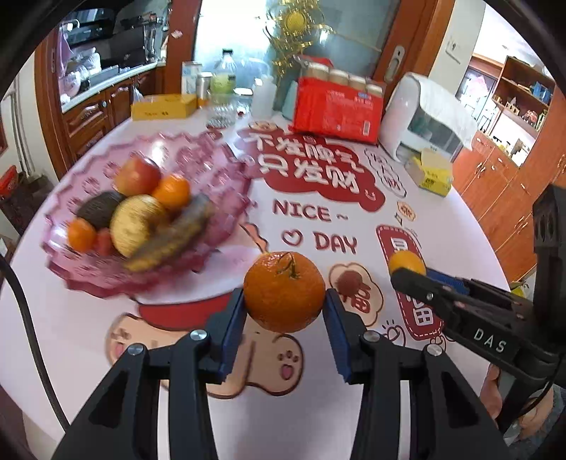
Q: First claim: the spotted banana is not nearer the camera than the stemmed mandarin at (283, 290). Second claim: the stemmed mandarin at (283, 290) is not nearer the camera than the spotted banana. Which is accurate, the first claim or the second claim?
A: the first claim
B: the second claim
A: A
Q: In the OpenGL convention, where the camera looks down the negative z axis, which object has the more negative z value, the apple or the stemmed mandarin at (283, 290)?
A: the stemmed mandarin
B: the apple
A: B
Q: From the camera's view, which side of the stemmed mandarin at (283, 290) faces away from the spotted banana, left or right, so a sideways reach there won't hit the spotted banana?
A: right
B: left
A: A
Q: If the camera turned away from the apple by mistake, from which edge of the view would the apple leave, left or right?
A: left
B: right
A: A
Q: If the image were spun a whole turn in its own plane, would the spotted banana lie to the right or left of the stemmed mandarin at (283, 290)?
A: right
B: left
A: B
